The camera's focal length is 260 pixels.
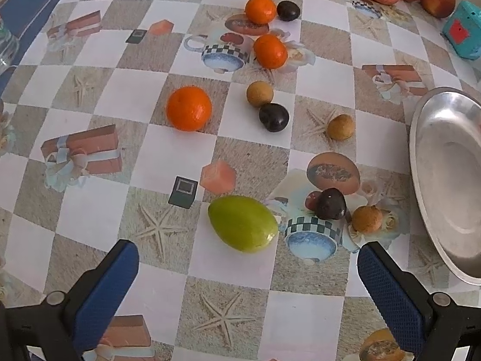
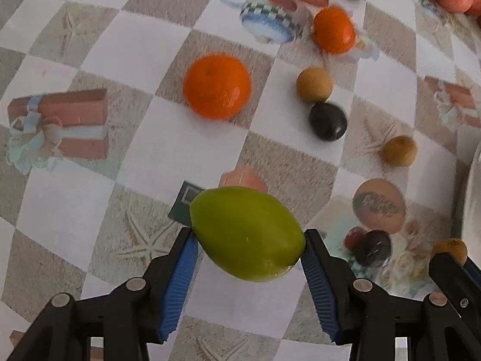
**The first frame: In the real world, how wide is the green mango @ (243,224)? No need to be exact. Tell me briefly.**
The real-world width of the green mango @ (243,224) is close to 50mm.

